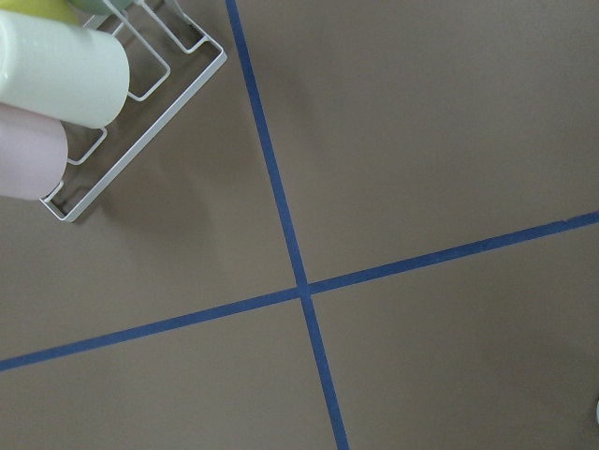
Estimate how far from the lens the surface at column 109, row 62 is. Give it in mm. A rough figure will do. Use a full sentence.
The distance between the lens and the surface at column 109, row 62 is 322mm.
Estimate how far from the lens the surface at column 497, row 268 is. Give it in mm. A rough figure will do. Use a full sentence.
The distance between the lens and the surface at column 497, row 268 is 377mm.
Estimate how far from the lens the surface at column 442, row 395 is. Give it in mm. A rough figure will do. Use a full sentence.
The distance between the lens and the surface at column 442, row 395 is 372mm.
Estimate how far from the lens the surface at column 169, row 408 is. Give it in mm. A rough figure will do. Use a full sentence.
The distance between the lens and the surface at column 169, row 408 is 397mm.
Estimate how far from the lens the surface at column 398, row 187 is. Give it in mm. A rough figure will do. Use a full sentence.
The distance between the lens and the surface at column 398, row 187 is 394mm.
Estimate how far from the lens the surface at column 175, row 307 is. Give it in mm. A rough figure will do. Use a full sentence.
The distance between the lens and the surface at column 175, row 307 is 406mm.
What distance is the surface at column 412, row 237 from the camera at in mm? A rough figure will do. Use a full sentence.
The surface at column 412, row 237 appears at a camera distance of 388mm.
Measure how far the surface at column 109, row 62 and the surface at column 169, row 408 are from each other. Give it in mm. A rough figure will do. Use a full sentence.
The 3D distance between the surface at column 109, row 62 and the surface at column 169, row 408 comes to 298mm.
